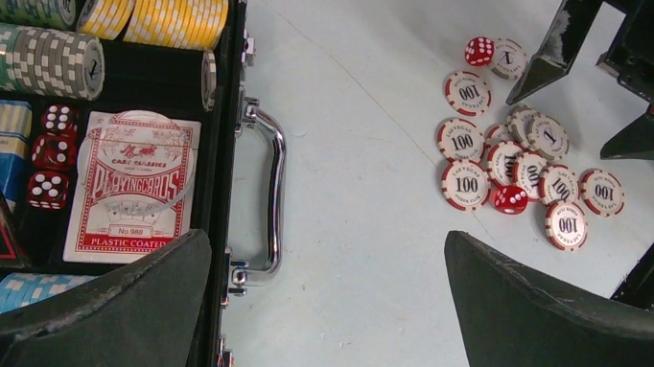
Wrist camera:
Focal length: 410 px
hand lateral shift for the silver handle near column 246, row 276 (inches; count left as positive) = 1.8
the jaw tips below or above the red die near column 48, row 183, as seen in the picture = below
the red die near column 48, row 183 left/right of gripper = left
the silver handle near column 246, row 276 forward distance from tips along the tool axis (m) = 0.032
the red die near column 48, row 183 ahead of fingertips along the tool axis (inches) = 2.7
